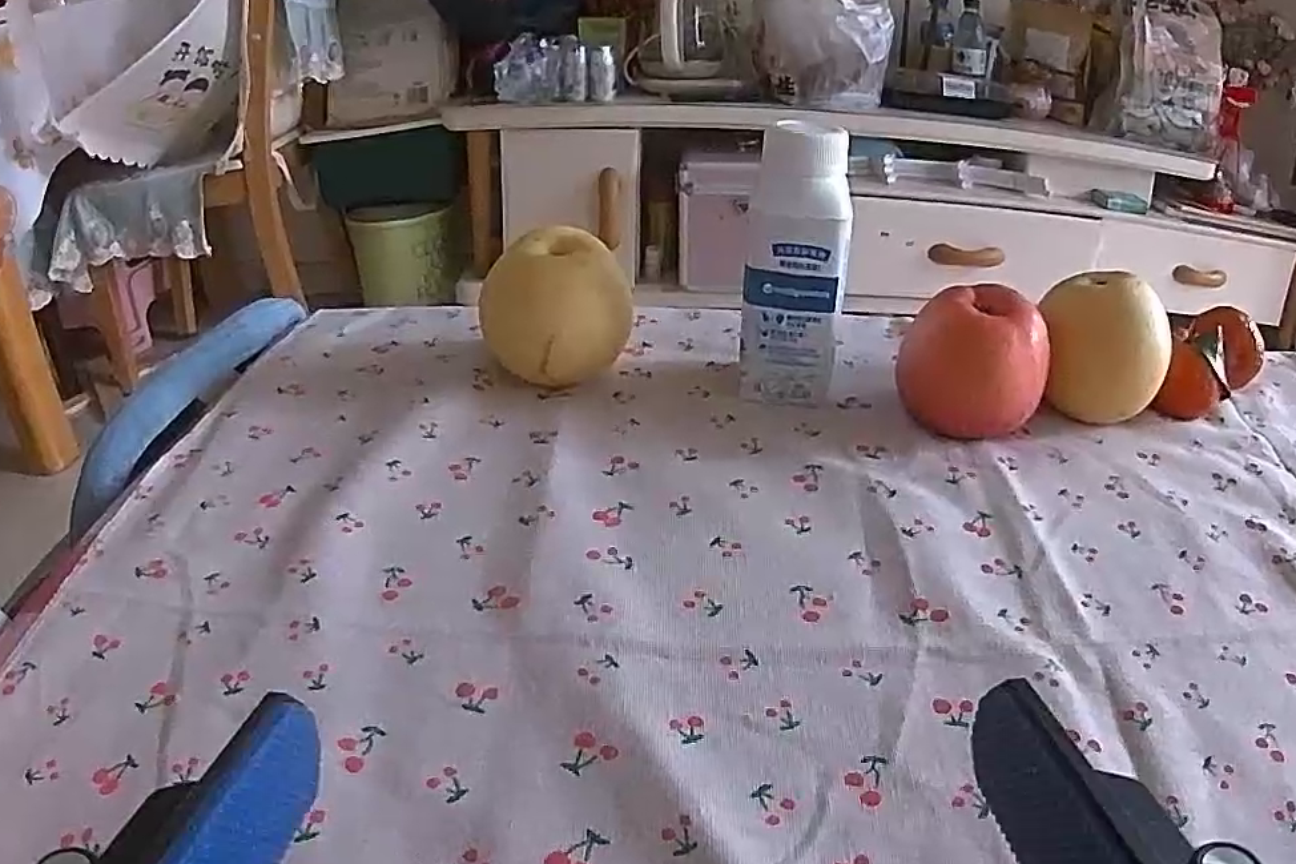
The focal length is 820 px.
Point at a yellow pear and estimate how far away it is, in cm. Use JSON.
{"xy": [554, 305], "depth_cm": 38.4}
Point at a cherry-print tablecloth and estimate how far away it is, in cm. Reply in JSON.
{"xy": [657, 664], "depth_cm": 25.8}
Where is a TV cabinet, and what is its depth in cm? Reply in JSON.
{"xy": [872, 197], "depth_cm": 131.0}
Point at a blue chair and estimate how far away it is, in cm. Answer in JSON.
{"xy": [178, 412], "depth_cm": 39.3}
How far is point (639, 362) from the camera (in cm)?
44.0
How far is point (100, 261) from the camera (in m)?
1.19
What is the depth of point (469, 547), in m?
0.31
